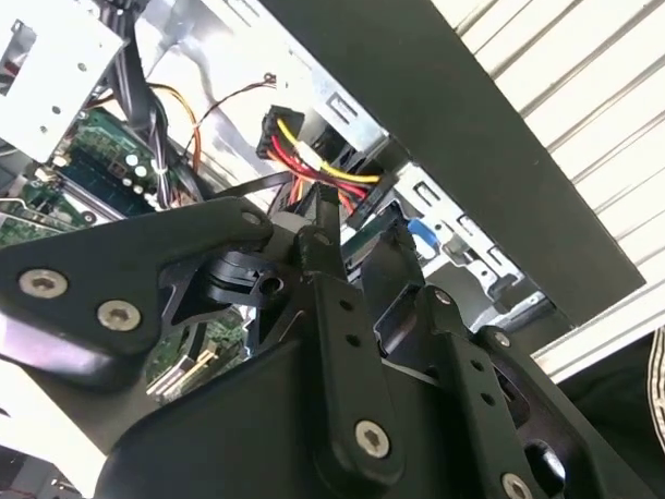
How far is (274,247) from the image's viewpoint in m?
0.11

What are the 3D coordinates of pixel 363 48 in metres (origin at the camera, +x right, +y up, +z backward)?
(0.010, 0.064, -0.137)

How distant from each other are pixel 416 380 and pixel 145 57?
233 millimetres

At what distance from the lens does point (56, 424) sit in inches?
2.38

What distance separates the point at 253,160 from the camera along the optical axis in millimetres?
338

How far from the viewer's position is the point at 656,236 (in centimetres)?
38.7

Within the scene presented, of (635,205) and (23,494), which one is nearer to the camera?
(23,494)

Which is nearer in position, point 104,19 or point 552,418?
point 552,418

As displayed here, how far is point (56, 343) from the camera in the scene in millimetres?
60

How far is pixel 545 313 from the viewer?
201mm

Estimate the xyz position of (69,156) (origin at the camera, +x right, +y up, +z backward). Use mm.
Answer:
(-186, 66, -302)

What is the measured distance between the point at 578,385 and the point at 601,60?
628 mm

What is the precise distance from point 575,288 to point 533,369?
10.0 centimetres

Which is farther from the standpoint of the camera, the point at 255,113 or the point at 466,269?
the point at 255,113

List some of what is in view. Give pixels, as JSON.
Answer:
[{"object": "disk wire", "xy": [285, 131]}]

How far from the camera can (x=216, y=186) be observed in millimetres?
350

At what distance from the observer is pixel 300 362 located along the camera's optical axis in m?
0.08

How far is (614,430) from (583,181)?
0.54 m
